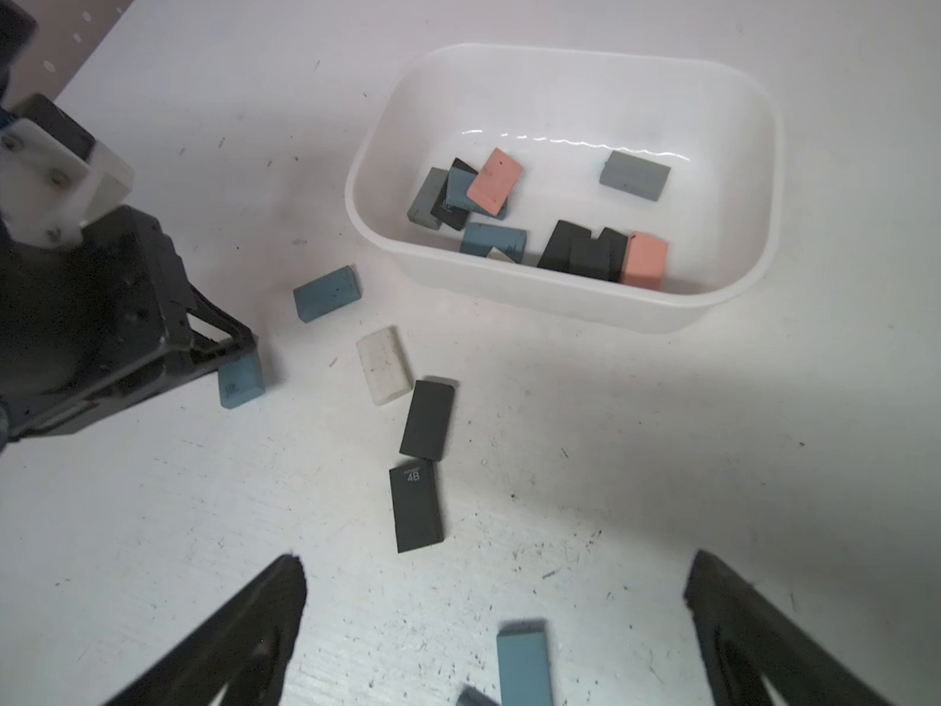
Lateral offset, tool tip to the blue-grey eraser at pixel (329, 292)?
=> left by 12.1 cm
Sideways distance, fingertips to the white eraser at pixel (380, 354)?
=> left by 7.8 cm
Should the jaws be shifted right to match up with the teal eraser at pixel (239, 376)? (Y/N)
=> N
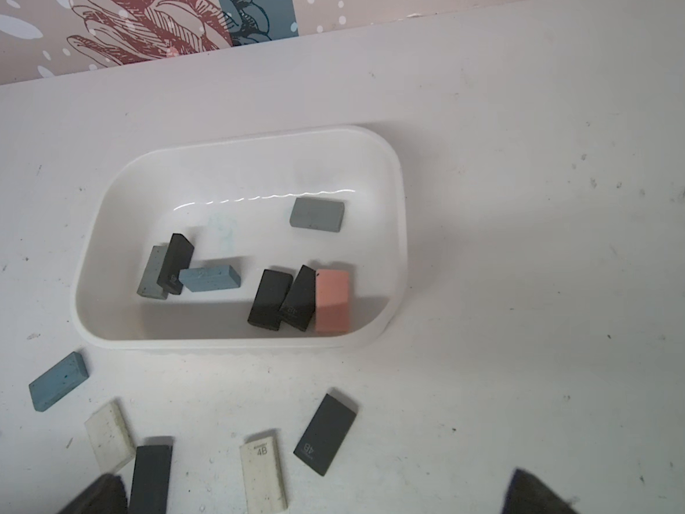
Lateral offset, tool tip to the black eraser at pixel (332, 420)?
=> right by 1.2 cm
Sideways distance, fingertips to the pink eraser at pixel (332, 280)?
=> right by 1.3 cm
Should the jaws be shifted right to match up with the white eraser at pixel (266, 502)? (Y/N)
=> N
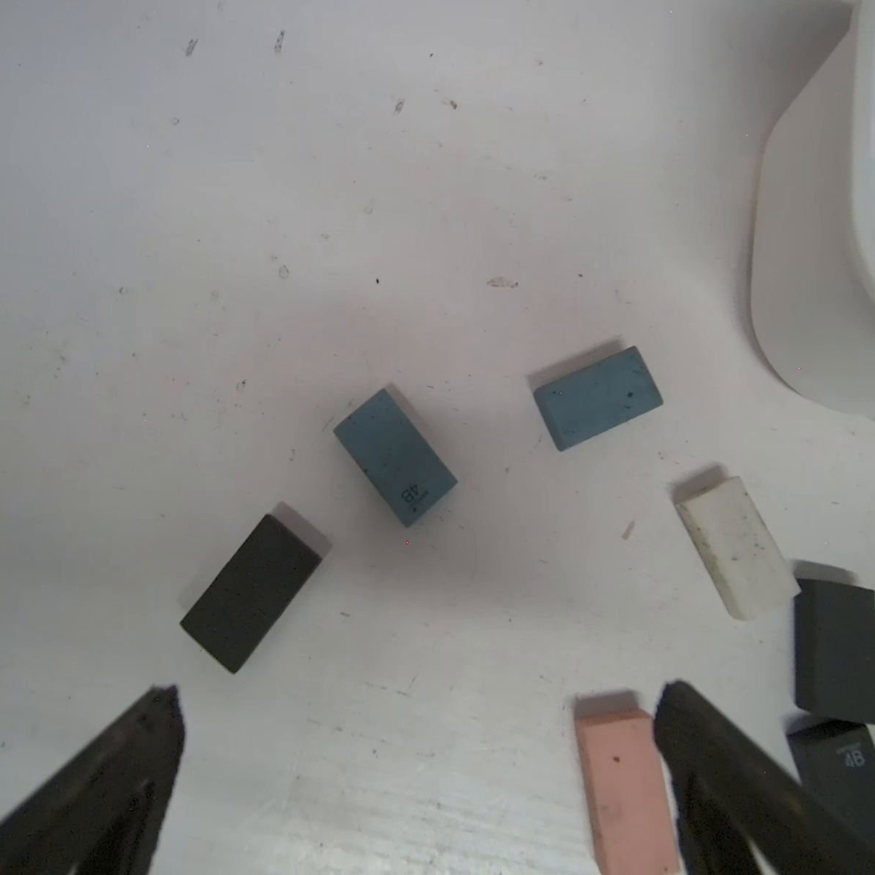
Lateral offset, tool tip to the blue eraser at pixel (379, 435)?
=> left by 1.2 cm
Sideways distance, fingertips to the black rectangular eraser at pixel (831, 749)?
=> right by 14.5 cm
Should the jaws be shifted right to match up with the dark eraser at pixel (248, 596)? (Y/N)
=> N
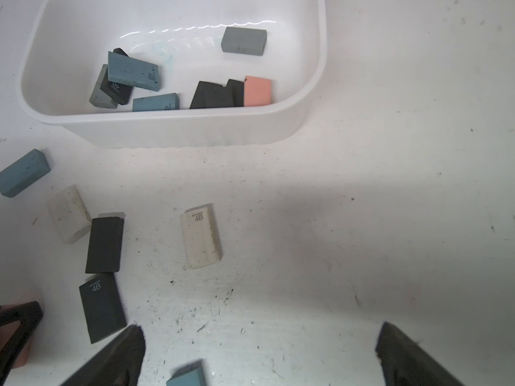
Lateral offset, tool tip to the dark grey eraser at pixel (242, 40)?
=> left by 2.0 cm
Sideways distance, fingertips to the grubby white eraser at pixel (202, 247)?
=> left by 4.8 cm
